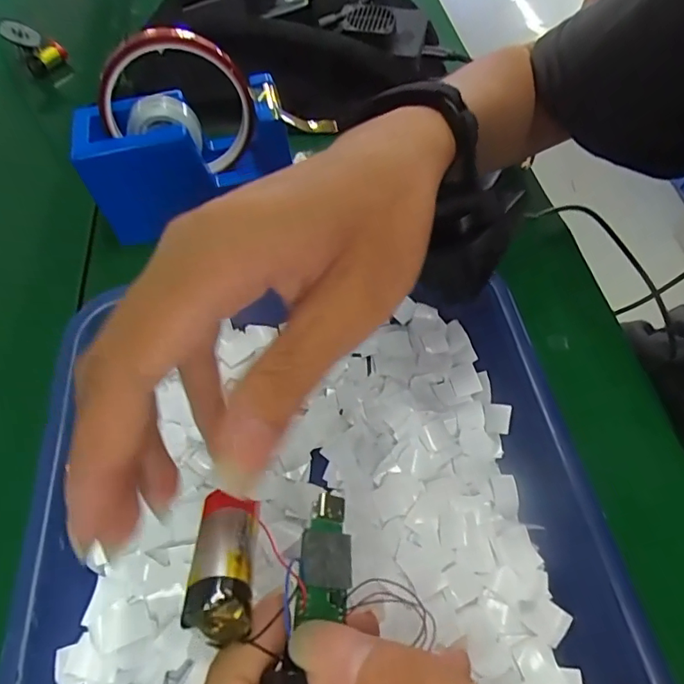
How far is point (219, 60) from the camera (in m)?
0.279
